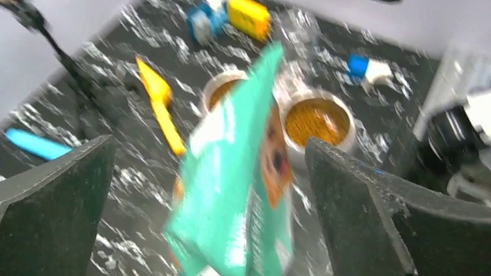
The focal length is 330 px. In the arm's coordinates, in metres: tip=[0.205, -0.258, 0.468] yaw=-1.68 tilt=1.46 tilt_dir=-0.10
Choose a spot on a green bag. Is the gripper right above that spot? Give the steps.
Green bag: at (228, 228)
Where the gripper would land: (223, 223)
Offset right in the image ≈ 0.005 m
Offset up in the image ≈ -0.003 m
Image right, in the arm's axes = (cos(yaw), sin(yaw)) = (cos(-1.68), sin(-1.68)) = (-0.109, -0.994)
Image up, in the arm's axes = (-sin(yaw), cos(yaw)) = (0.994, -0.109)
Move = offset right * image right + offset up * image up = 0.005 * (-0.109, -0.994) + (-0.003) * (0.994, -0.109) = (-0.004, -0.005) m
Goal = tip + move = (0.205, -0.258) + (-0.004, -0.005) = (0.201, -0.263) m
Length of the move = sqrt((-0.004)^2 + (-0.005)^2) = 0.006 m
Lined up (within 0.02 m)? 0.006 < 0.02, so yes
